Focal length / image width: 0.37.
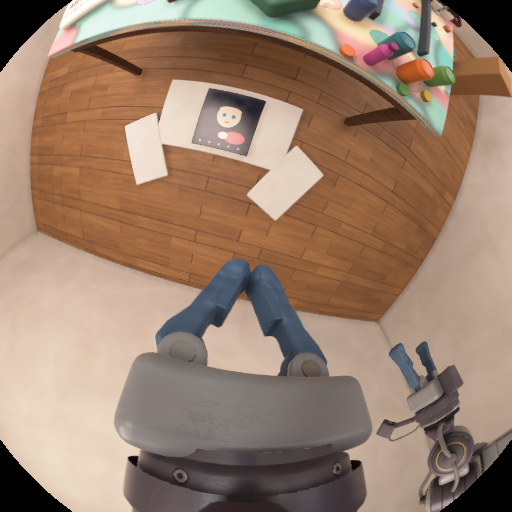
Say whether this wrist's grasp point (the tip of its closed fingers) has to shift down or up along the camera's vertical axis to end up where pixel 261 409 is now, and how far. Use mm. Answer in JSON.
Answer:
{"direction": "down", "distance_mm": 25}

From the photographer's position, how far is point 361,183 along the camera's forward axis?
1141 millimetres

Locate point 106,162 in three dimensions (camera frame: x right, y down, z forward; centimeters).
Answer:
(-112.6, -70.4, 99.2)

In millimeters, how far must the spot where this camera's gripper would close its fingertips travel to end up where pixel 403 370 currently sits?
247

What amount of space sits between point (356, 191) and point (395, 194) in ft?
1.270

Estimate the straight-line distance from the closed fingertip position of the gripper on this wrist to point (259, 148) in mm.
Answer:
1121

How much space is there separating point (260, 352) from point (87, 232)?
6.095ft

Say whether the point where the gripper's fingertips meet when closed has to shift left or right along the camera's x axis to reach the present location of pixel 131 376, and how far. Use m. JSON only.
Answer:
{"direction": "left", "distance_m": 0.025}

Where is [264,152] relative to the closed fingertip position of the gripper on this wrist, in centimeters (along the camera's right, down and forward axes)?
(5.7, -64.3, 91.6)

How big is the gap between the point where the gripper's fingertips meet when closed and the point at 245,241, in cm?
125.9

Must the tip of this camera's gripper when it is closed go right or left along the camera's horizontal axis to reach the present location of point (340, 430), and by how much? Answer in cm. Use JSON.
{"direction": "right", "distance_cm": 2.8}

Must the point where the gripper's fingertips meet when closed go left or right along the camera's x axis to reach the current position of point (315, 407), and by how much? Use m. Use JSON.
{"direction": "right", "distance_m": 0.021}

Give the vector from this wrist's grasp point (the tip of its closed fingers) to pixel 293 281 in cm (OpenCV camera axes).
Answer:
(32.2, 20.3, 145.2)

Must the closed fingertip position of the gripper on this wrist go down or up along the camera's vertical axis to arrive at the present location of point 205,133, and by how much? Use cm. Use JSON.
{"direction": "up", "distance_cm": 75.2}

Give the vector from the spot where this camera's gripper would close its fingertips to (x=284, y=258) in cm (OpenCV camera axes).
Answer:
(22.5, 0.7, 133.2)

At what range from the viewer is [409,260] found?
1496 millimetres

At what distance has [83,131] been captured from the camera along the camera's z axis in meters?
0.816

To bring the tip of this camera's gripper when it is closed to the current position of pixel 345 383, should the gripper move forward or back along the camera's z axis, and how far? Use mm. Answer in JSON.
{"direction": "back", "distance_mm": 76}

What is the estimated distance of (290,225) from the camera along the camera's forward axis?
1.313m

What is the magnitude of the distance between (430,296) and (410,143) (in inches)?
57.43
